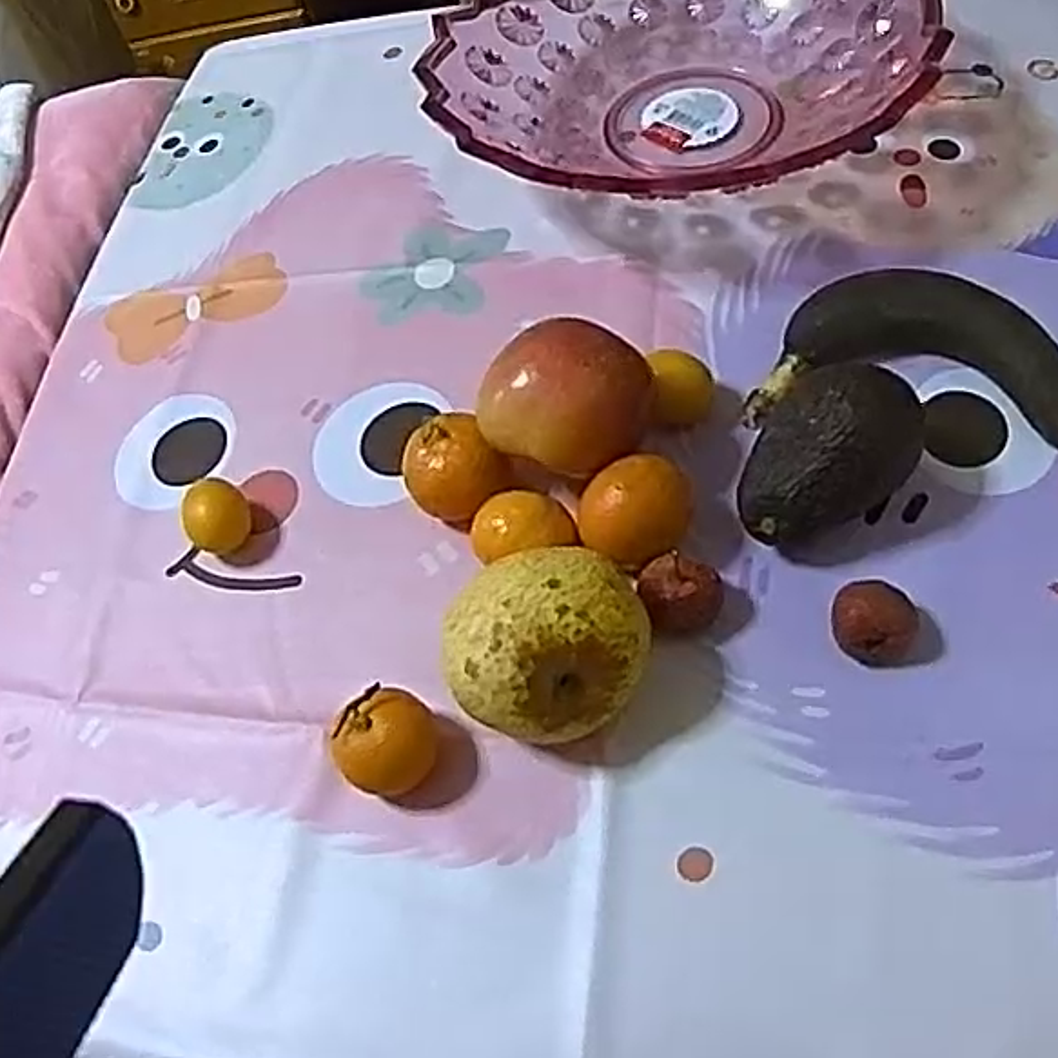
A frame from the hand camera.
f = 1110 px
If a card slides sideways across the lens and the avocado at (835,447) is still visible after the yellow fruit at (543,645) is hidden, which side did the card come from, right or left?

left

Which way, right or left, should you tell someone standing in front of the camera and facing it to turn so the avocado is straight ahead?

left

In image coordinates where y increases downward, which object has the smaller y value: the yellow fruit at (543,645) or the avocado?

the avocado

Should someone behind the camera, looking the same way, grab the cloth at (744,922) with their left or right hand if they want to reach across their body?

left

